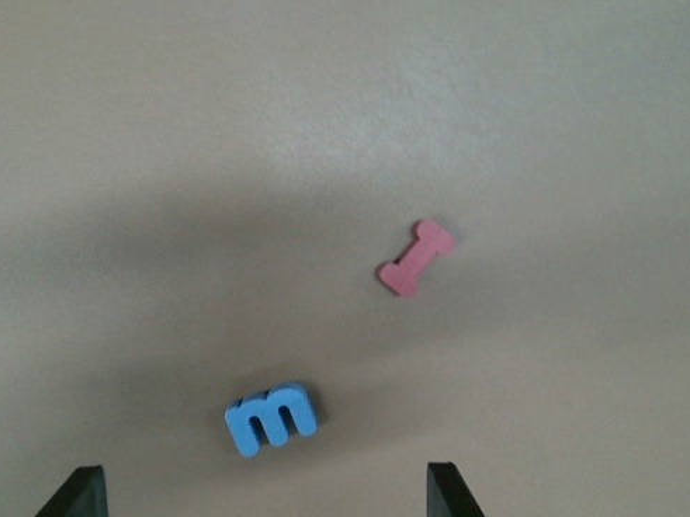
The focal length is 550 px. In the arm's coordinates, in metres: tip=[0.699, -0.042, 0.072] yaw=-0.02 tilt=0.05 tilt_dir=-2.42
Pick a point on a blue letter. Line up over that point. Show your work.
Blue letter: pixel (262, 406)
Spot straight below the gripper: (282, 386)
Gap right in the image ≈ -0.009 m
Gap up in the image ≈ -0.009 m
Image right, in the arm's axes = (cos(yaw), sin(yaw)) = (cos(-0.02), sin(-0.02)) = (1.000, -0.020)
Image up, in the arm's axes = (-sin(yaw), cos(yaw)) = (0.020, 1.000)
Move = gap right * image right + gap up * image up = -0.009 * (1.000, -0.020) + (-0.009) * (0.020, 1.000) = (-0.009, -0.009) m
New position = tip + move = (0.699, -0.042) + (-0.009, -0.009) = (0.690, -0.051) m
Length of the move = sqrt((-0.009)^2 + (-0.009)^2) = 0.013 m
Lined up to begin with (within 0.02 m)? 0.013 < 0.02, so yes
